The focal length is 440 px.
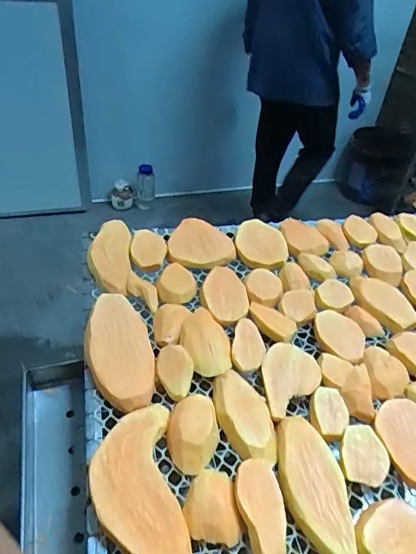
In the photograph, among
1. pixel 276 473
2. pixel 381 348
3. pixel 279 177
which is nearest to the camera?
pixel 276 473

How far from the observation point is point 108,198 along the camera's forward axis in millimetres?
2283

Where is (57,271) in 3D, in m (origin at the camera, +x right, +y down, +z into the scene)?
(-0.653, -0.023, 1.895)

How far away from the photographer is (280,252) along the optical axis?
770mm

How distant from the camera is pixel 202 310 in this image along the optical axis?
2.187 ft

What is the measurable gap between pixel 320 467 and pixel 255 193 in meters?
1.840

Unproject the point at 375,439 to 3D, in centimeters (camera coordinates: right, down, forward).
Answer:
(20.2, 19.7, 52.8)

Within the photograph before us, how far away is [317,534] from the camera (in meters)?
0.447

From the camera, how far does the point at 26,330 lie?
1966 mm

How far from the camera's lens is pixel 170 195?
2.415 meters

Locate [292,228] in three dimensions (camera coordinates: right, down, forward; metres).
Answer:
(0.161, -0.092, 0.831)

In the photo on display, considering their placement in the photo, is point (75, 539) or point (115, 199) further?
point (115, 199)

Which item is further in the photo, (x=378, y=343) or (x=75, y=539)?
(x=378, y=343)

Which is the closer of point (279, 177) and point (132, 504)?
point (132, 504)

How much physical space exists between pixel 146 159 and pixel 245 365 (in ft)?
5.743

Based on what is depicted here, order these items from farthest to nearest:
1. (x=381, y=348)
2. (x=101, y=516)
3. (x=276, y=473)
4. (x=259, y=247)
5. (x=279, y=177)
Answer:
(x=279, y=177) > (x=259, y=247) > (x=381, y=348) > (x=276, y=473) > (x=101, y=516)

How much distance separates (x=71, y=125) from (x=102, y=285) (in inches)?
64.12

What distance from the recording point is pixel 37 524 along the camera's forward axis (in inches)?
19.73

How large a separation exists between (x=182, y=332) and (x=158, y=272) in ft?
0.437

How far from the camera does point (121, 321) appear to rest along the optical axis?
598 mm

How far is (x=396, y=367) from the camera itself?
0.627 metres

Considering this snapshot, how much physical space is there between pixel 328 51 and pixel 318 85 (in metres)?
0.130

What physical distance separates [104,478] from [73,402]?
161 mm
